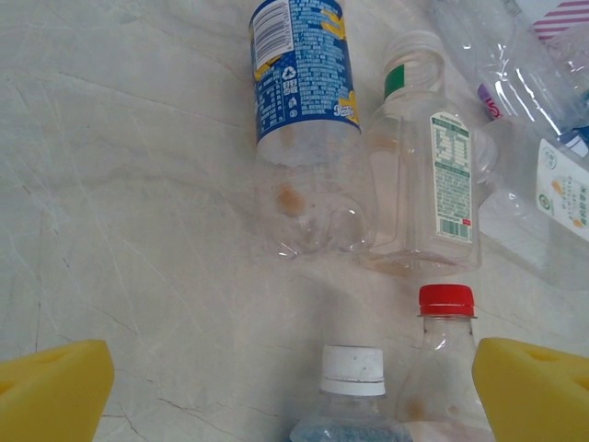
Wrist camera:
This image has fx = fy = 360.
Operator: What are the camera-frame x, y, z coordinates of the white-and-green printed label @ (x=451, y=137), in millimeters? The axes are x right, y down, z forward.
Robot: (94, -49, 208)
